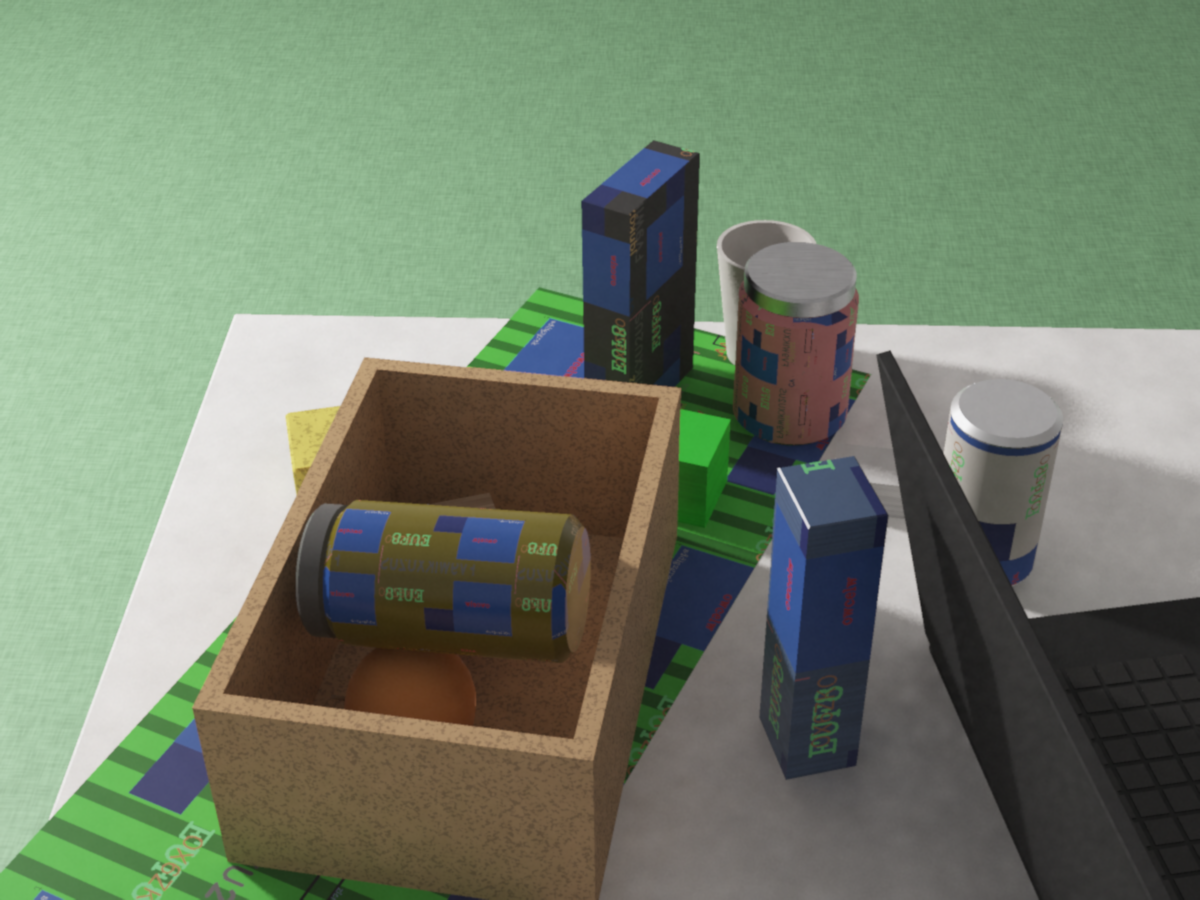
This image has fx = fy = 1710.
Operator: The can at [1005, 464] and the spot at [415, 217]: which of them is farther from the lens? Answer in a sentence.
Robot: Between the can at [1005, 464] and the spot at [415, 217], the one lying at greater depth is the spot at [415, 217].
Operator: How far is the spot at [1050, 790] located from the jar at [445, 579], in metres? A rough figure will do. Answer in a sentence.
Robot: The distance of the spot at [1050, 790] from the jar at [445, 579] is about 0.31 m.
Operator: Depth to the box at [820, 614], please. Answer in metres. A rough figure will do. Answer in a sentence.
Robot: The box at [820, 614] sits 0.88 m from the camera.
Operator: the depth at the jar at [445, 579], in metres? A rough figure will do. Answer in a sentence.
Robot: Looking through the camera, the jar at [445, 579] is about 0.87 m away.
